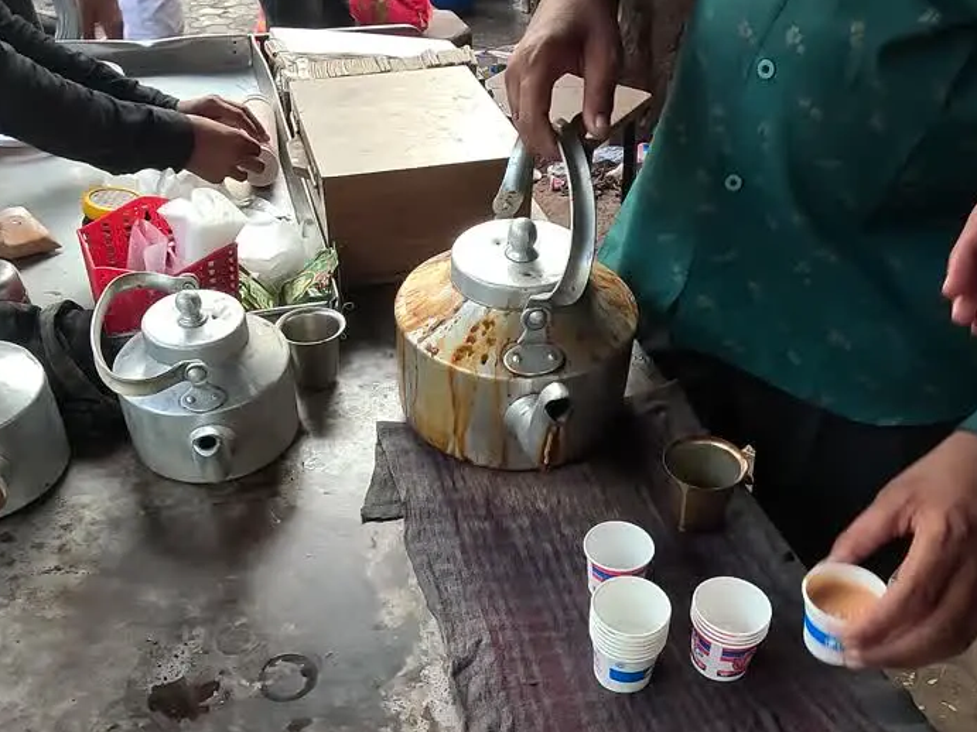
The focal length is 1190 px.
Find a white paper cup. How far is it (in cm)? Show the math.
Location: (627, 630)
Edges: (621, 691), (634, 577)
Span in the image = sqrt((634 - 621)^2 + (691 - 577)^2) = 115 px
True span ≈ 8.3 cm
Depth = focal length * true span / span in the image = 1190 * 8.3 / 115 = 85.9 cm
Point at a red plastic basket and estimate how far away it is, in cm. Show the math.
Location: (116, 255)
Edges: (82, 253), (238, 276)
Span in the image = sqrt((238 - 82)^2 + (276 - 253)^2) = 158 px
True span ≈ 16.1 cm
Depth = focal length * true span / span in the image = 1190 * 16.1 / 158 = 121.3 cm
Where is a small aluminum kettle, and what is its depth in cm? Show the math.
Location: (516, 332)
Edges: (484, 462), (574, 126)
Span in the image = sqrt((574 - 484)^2 + (462 - 126)^2) = 348 px
True span ≈ 28.6 cm
Depth = focal length * true span / span in the image = 1190 * 28.6 / 348 = 97.8 cm
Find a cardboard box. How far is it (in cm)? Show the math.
Location: (400, 164)
Edges: (341, 276), (453, 67)
Span in the image = sqrt((453 - 341)^2 + (276 - 67)^2) = 237 px
True span ≈ 25.3 cm
Depth = focal length * true span / span in the image = 1190 * 25.3 / 237 = 127.0 cm
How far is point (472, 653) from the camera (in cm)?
89.3
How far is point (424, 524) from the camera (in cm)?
99.6
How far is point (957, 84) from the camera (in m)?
0.841
